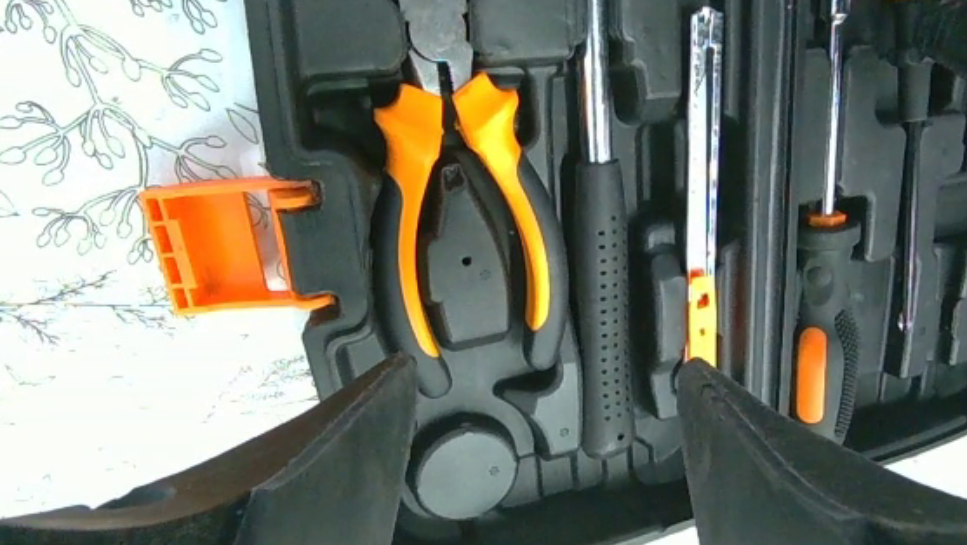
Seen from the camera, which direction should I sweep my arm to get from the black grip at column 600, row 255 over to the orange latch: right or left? Left.
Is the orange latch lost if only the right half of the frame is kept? Yes.
